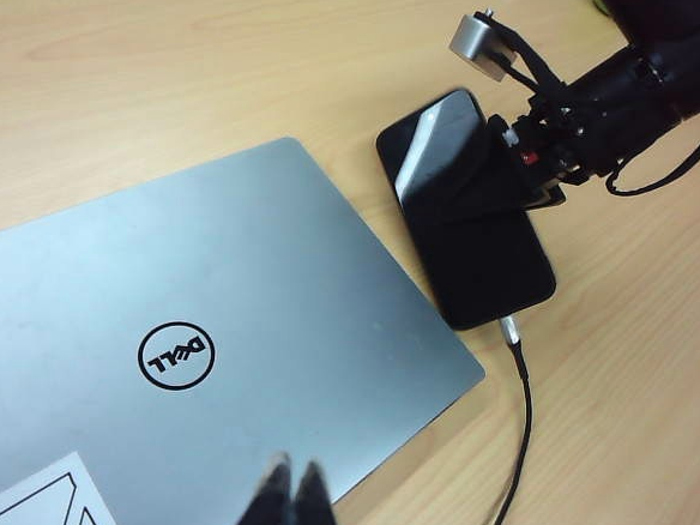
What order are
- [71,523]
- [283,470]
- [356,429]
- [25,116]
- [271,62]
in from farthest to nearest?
[271,62], [25,116], [356,429], [283,470], [71,523]

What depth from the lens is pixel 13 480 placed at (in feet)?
0.810

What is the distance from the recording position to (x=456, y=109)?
38.8cm

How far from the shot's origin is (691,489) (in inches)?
15.15

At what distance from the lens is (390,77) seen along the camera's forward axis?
1.744 ft

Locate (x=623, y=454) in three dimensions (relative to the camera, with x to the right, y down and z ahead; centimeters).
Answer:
(19.2, 13.5, 38.3)

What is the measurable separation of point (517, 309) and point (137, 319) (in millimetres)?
240

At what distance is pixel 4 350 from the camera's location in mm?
274

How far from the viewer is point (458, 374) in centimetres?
35.2

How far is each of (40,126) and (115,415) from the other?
22.0cm

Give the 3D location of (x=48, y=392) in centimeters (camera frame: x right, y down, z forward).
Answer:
(-15.0, 6.5, 27.1)

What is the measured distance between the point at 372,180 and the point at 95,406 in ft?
0.879

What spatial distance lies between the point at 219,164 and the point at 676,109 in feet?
0.922

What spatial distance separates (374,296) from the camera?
36.3 centimetres

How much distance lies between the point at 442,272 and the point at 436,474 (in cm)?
13.5

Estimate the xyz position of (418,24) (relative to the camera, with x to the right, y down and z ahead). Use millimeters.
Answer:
(75, -260, 598)

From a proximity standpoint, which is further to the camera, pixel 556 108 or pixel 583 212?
pixel 583 212

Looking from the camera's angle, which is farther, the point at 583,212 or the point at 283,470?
the point at 583,212

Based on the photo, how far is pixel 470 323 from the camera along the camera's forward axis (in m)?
0.380

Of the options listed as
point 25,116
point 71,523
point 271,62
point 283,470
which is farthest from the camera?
point 271,62

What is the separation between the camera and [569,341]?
42.3 cm

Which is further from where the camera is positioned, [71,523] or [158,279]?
[158,279]

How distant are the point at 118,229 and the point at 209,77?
0.184 m
